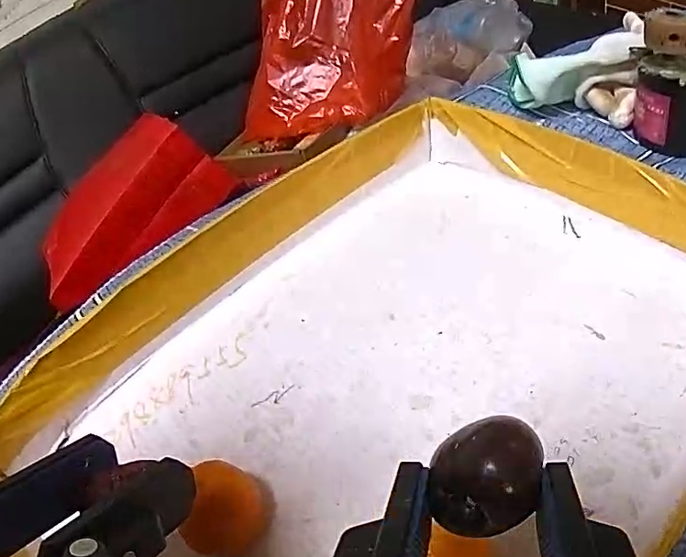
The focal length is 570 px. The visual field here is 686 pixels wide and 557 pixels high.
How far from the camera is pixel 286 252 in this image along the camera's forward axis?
0.981ft

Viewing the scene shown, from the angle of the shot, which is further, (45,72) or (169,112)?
(169,112)

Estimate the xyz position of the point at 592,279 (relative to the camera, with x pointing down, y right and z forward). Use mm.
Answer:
(-1, 114, 241)

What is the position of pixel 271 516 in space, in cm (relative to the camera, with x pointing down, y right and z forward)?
(8.5, -2.9, 19.3)

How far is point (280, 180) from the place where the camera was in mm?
283

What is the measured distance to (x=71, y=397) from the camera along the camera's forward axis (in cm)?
24.3

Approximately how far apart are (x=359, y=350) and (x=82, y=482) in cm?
13.1

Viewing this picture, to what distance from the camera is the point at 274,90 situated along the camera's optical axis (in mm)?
847

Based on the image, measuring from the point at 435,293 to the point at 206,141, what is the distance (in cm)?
87.4

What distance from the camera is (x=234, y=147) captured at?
0.91 m

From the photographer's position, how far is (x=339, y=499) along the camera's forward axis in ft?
0.63

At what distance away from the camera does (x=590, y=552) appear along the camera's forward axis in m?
0.08

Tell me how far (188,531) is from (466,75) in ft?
3.17

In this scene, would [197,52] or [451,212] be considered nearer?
[451,212]

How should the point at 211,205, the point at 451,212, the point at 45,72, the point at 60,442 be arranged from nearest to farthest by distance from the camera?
the point at 60,442
the point at 451,212
the point at 211,205
the point at 45,72

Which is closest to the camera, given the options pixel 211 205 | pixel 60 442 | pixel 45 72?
pixel 60 442

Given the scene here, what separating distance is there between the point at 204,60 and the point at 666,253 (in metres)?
1.03

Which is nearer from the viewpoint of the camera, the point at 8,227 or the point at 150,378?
the point at 150,378

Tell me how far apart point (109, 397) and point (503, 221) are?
0.715ft

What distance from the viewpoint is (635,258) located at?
0.24 m

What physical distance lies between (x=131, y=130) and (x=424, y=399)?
83.0 cm

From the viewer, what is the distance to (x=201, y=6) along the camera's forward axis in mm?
1047

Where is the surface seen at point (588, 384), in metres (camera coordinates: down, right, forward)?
(0.041, 0.095, 0.201)
